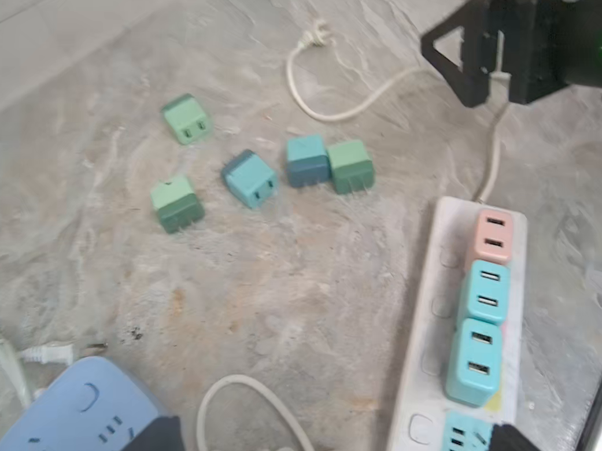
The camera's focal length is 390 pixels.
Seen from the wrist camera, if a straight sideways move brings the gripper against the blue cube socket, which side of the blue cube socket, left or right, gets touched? Right
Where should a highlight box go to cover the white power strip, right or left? Right
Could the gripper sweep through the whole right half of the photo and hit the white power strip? Yes
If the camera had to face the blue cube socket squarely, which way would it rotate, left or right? Left
